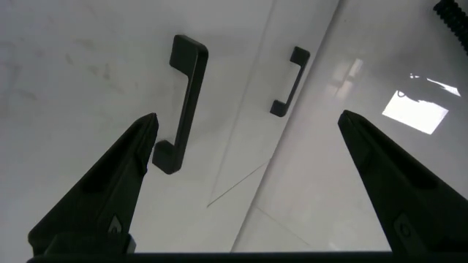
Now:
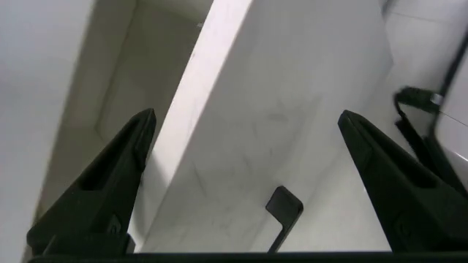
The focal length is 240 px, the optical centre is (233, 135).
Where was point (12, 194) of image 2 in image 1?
out of view
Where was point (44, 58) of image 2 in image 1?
out of view
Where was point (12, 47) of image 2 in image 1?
out of view
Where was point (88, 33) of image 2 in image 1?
out of view
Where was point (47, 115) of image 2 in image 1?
out of view
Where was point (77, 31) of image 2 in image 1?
out of view
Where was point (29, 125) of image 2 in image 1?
out of view
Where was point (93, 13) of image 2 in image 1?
out of view
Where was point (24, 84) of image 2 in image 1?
out of view
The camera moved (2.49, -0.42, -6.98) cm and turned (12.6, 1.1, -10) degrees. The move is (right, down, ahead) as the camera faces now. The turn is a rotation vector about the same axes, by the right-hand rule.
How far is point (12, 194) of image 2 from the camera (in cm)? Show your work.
In image 1: out of view, so can't triangulate
Depth ≈ 16.4 cm
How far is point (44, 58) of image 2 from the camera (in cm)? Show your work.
In image 1: out of view, so can't triangulate
Depth ≈ 13.7 cm
